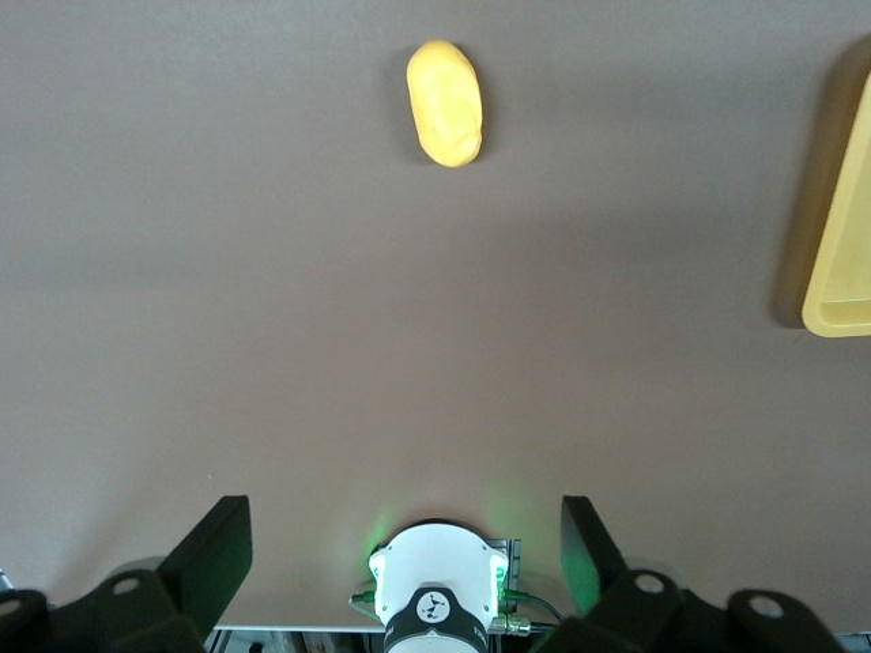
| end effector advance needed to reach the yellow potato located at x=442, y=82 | 24.7 centimetres |
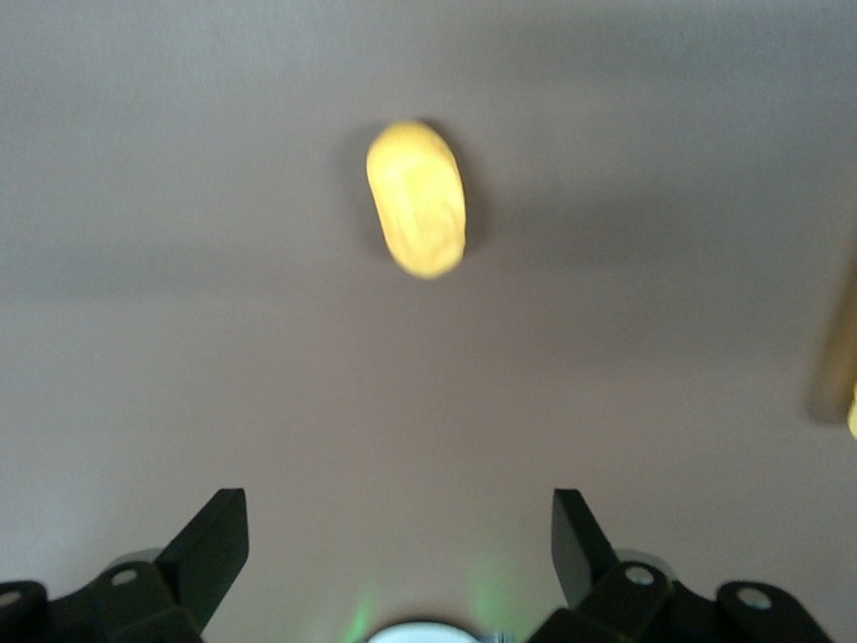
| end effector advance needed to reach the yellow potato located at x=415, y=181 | 13.9 centimetres |
